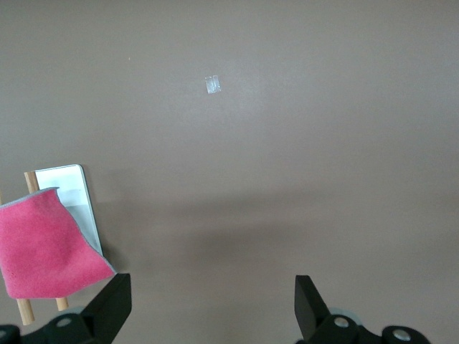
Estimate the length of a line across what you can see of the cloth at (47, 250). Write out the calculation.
Actual span ≈ 18.1 cm
Edges: (23, 197), (67, 295)
Span in the image = √((67 - 23)² + (295 - 197)²) = 107 px
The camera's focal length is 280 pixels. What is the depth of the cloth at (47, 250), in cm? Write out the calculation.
Depth = focal length · actual span / span in the image = 280 · 18.1 / 107 = 47.4 cm
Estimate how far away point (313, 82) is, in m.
0.517
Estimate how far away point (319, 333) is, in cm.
9.9
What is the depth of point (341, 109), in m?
0.522
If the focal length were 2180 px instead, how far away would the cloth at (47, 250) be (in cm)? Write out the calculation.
Depth = focal length · actual span / span in the image = 2180 · 18.1 / 107 = 368.8 cm
